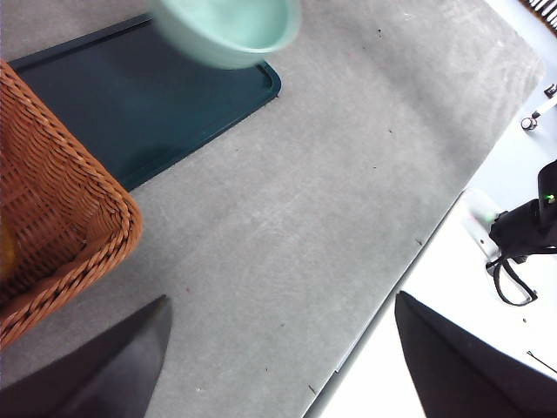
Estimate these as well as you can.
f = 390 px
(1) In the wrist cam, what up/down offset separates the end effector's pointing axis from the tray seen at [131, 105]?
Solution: 2.9 cm up.
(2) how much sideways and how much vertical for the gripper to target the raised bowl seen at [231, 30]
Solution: 5.4 cm to the left, 10.0 cm up.
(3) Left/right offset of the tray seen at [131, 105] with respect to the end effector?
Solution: 15.5 cm to the left.
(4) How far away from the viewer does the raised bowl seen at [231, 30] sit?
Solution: Around 39.0 cm.
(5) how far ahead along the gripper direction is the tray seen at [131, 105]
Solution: Around 30.5 cm.
